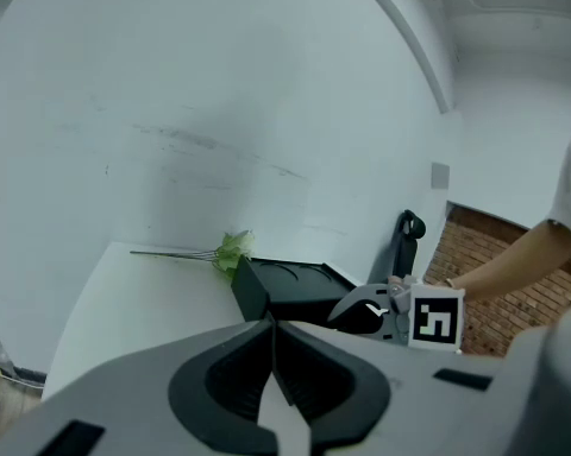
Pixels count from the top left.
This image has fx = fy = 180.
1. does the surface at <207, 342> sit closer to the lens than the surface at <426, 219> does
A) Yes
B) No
A) Yes
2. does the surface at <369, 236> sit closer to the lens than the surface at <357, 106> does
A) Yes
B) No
B) No
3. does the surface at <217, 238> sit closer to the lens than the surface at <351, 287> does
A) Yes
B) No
B) No
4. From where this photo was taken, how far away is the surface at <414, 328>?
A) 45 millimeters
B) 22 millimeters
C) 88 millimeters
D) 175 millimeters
D) 175 millimeters
